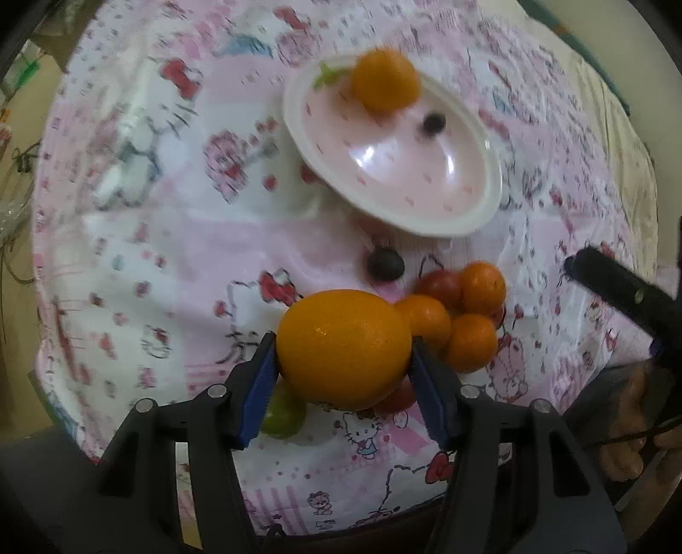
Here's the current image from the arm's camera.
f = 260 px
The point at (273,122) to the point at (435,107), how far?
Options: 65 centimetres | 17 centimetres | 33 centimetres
17 centimetres
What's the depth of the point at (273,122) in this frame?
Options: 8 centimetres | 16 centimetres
16 centimetres
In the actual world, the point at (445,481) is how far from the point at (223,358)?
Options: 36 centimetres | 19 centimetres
19 centimetres
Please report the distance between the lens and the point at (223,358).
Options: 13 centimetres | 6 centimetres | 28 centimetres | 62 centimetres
13 centimetres
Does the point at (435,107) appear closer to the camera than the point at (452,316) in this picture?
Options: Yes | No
No
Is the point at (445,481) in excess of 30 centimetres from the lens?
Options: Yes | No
No
